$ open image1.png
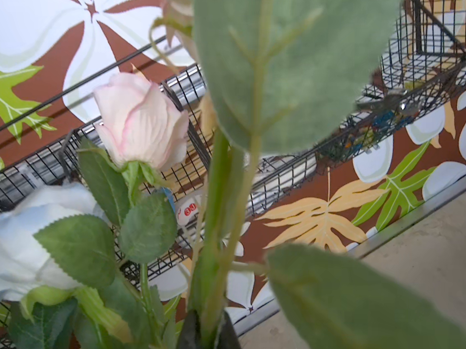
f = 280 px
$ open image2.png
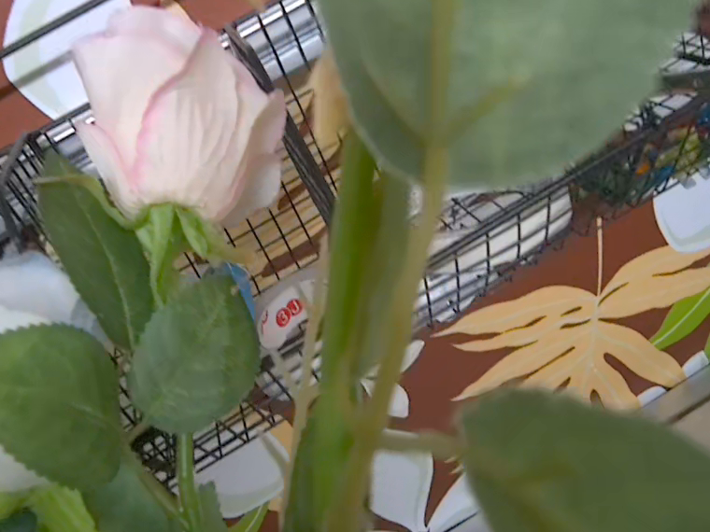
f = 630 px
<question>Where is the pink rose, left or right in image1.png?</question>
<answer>Left</answer>
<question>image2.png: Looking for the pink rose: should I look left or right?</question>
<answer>Left</answer>
